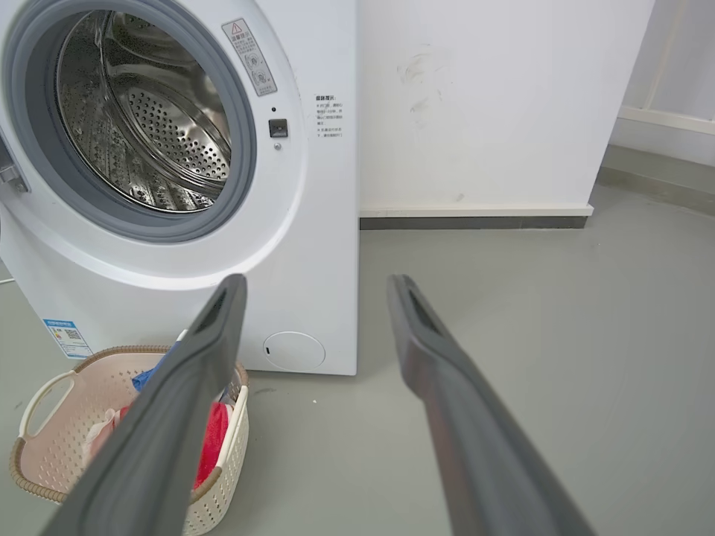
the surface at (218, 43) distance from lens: 39 cm
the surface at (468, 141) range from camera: 102 cm
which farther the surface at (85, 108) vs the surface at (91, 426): the surface at (85, 108)
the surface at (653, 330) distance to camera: 83 cm
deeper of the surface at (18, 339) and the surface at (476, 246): the surface at (476, 246)
